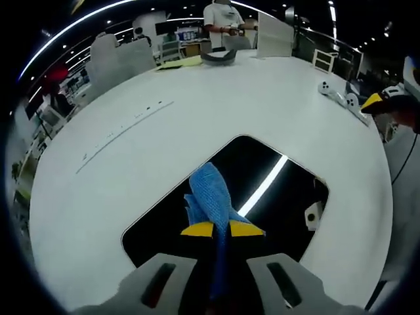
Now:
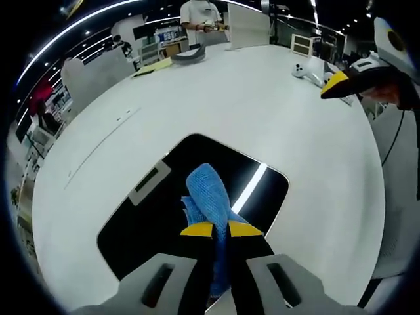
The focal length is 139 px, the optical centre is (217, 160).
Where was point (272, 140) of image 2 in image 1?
[309, 152]
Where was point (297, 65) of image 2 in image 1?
[324, 82]
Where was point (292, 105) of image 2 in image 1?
[321, 122]
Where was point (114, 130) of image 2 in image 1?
[142, 120]
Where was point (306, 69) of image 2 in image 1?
[331, 87]
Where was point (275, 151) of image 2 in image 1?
[313, 162]
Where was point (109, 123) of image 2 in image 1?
[135, 112]
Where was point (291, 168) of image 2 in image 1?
[325, 179]
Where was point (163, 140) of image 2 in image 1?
[204, 138]
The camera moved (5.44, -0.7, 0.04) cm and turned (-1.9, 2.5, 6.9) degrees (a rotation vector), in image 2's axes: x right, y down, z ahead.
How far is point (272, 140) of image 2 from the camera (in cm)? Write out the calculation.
Same point in image 1: (309, 152)
Lens distortion: too large to triangulate
Estimated depth ≈ 19.0 cm
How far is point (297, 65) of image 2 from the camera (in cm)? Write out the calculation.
Same point in image 1: (324, 82)
Lens distortion: too large to triangulate
Estimated depth ≈ 33.7 cm
